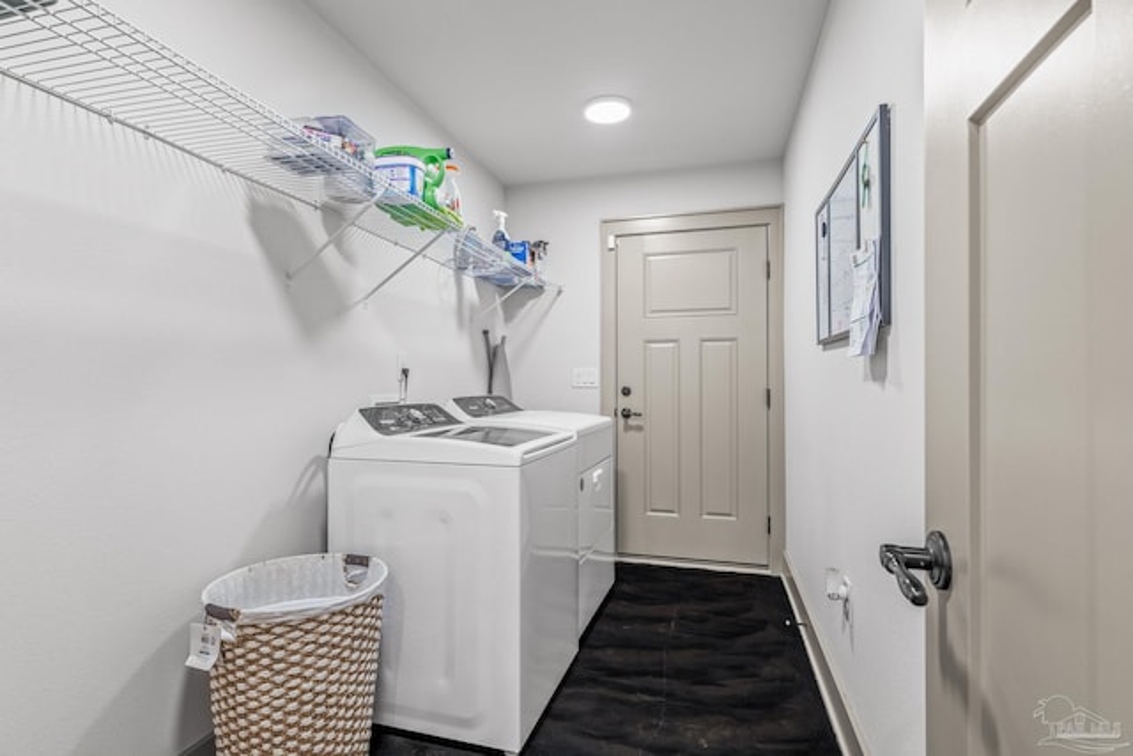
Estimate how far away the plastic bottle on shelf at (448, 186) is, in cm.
203.7
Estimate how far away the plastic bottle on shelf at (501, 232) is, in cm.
287.1
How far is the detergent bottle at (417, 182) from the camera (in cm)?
186.7
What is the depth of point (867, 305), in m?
1.31
